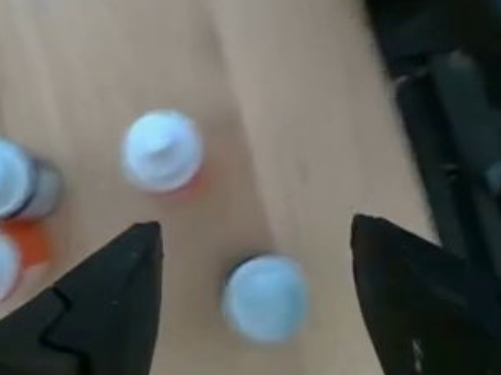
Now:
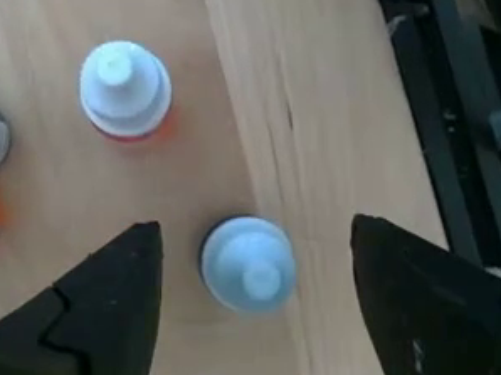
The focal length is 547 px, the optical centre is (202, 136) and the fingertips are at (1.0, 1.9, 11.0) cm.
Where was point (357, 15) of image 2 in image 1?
[364, 78]
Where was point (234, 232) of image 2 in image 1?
[254, 270]
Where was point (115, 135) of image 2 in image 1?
[152, 190]
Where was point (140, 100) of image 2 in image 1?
[174, 160]
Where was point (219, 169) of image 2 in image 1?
[241, 216]
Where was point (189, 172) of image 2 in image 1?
[215, 219]
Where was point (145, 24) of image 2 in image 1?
[178, 93]
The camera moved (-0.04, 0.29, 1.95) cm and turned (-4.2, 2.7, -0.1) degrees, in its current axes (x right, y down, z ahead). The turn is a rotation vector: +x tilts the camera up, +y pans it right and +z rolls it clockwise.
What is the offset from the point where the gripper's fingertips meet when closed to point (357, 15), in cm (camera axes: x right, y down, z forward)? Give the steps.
In image 1: (364, 78)
Lens distortion: small
Without the rotation = (364, 78) rotated by (4.2, -2.7, 0.1) degrees = (338, 38)
Parallax in y = 38 - 15 = 23 px
Pixels from centre = 38 - 136 = -98 px
Depth = (focal length * move down - pixels from centre * move ahead) / parallax = (547 * 0.29 - (-98) * 1.95) / 23 = (158.63 - (-191.1)) / 23 = 349.73 / 23 = 15.2 cm
Right of the camera = (x - centre x) * depth / focal length = (357 - 202) * 15.2 / 547 = 4.3 cm
Down from the camera = (y - centre y) * depth / focal length = (15 - 136) * 15.2 / 547 = -3.4 cm
Offset = (right, down, depth) - fingertips = (4.3, -3.4, 15.2) - (1.0, 1.9, 11.0) = (3.3, -5.3, 4.2) cm
Between the fingers? no
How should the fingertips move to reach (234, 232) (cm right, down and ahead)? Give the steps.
In image 1: (254, 270)
Lens distortion: small
Without the rotation = (254, 270) rotated by (4.2, -2.7, 0.1) degrees = (227, 228)
Parallax in x = 227 - 234 = -7 px, too small to triangulate
Depth ~ 11.0 cm
Right of the camera = (x - centre x) * depth / focal length = (234 - 202) * 11.0 / 547 = 0.6 cm
Down from the camera = (y - centre y) * depth / focal length = (232 - 136) * 11.0 / 547 = 1.9 cm
Offset = (right, down, depth) - fingertips = (0.6, 1.9, 11.0) - (1.0, 1.9, 11.0) = (-0.4, 0.0, 0.0) cm
Between the fingers? yes
